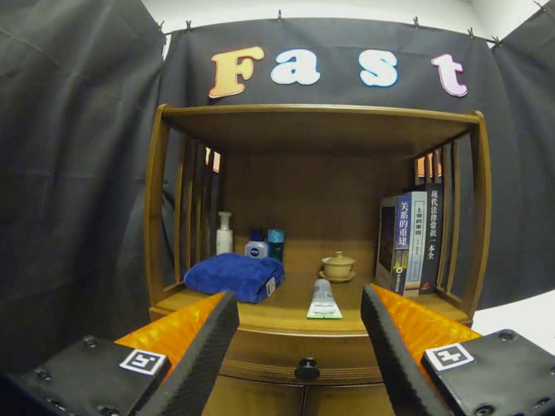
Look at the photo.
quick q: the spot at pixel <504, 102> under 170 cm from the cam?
yes
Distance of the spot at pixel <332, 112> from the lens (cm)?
40 cm
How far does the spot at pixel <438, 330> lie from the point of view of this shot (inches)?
3 in
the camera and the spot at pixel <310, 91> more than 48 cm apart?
yes
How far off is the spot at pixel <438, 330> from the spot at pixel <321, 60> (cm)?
143 cm
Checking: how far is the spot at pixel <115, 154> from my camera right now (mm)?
1028 mm
